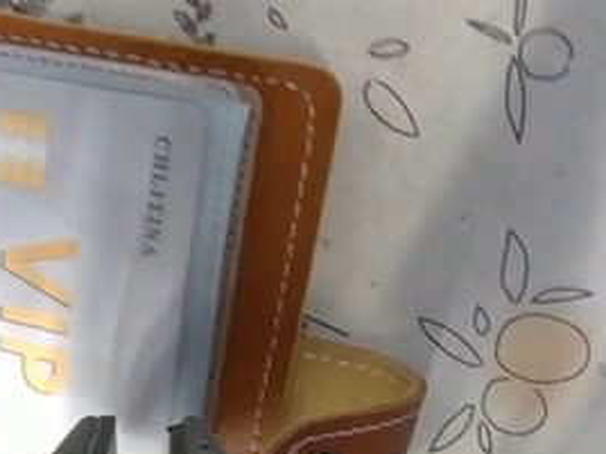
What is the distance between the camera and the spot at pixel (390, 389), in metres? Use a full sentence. The spot at pixel (390, 389) has a depth from the camera of 0.152 metres.
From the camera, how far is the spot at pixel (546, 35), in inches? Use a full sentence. The distance from the camera to the spot at pixel (546, 35) is 5.4 inches.
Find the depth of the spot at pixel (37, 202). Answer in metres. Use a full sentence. From where the picture was taken, the spot at pixel (37, 202) is about 0.143 metres away.
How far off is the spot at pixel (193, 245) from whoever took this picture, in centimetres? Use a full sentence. The spot at pixel (193, 245) appears at a camera distance of 14.2 centimetres.
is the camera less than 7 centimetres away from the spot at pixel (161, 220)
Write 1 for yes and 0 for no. 0
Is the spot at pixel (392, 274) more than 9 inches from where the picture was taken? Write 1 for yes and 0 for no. 0
